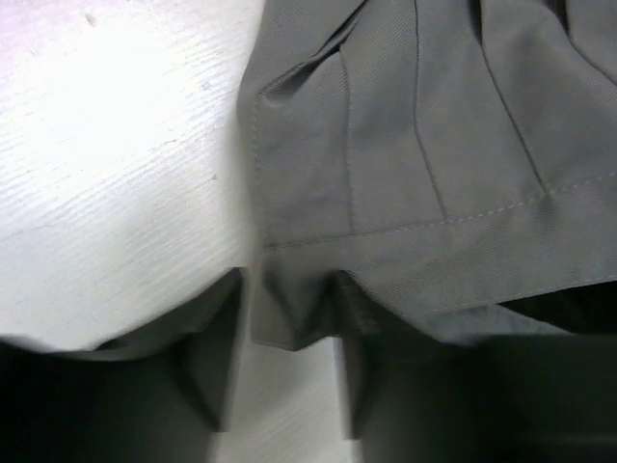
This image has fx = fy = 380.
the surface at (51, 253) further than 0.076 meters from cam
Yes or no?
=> Yes
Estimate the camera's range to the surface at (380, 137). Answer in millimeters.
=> Approximately 193 millimeters.
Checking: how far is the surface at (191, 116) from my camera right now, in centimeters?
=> That's 17.2 centimeters.
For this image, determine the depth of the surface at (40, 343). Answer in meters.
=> Maybe 0.156 meters.
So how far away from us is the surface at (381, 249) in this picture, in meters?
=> It's 0.183 meters away.
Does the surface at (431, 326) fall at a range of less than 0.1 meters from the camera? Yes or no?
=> No
